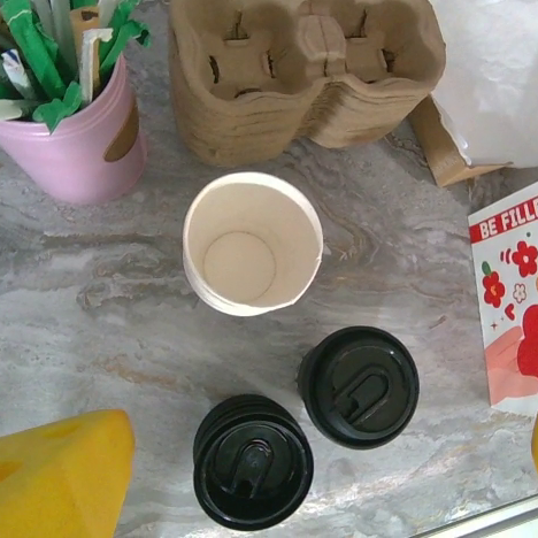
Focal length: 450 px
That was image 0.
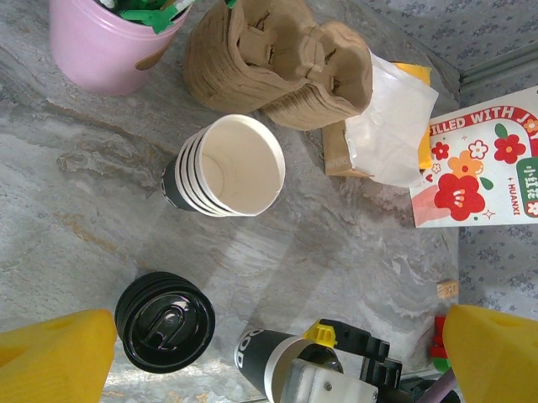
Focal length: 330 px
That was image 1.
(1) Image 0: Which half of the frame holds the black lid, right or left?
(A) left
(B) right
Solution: B
